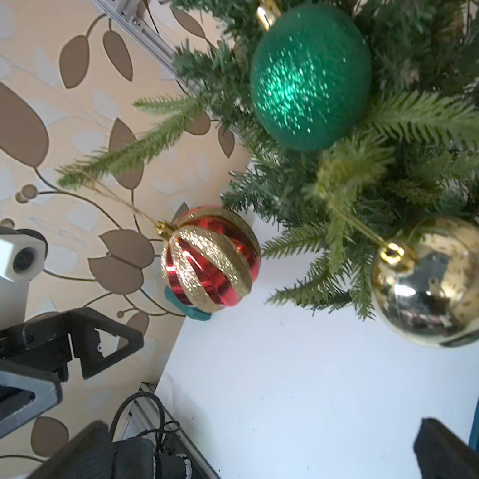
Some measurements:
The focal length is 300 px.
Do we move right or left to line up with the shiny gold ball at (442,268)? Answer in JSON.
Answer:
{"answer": "right"}
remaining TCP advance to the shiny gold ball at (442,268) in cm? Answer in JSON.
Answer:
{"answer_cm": 5.1}
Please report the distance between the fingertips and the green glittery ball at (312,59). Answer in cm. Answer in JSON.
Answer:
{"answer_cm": 13.8}
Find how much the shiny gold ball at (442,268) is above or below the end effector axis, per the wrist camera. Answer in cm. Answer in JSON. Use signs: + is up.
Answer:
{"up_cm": 3.0}
